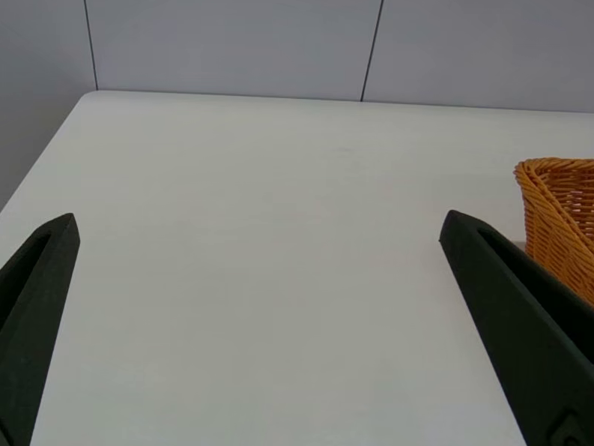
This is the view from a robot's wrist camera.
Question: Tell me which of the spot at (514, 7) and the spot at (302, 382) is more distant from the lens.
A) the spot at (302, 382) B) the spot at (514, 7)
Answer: B

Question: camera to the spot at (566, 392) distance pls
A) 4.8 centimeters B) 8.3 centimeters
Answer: B

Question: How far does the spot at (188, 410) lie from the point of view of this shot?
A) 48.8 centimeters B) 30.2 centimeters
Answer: B

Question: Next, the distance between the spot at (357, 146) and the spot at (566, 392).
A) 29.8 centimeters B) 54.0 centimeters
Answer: B

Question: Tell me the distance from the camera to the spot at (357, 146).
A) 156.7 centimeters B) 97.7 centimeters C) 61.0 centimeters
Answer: C

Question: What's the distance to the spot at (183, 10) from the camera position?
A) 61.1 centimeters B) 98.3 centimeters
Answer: A

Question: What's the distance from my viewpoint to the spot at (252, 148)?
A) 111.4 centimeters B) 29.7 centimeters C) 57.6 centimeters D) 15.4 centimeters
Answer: C

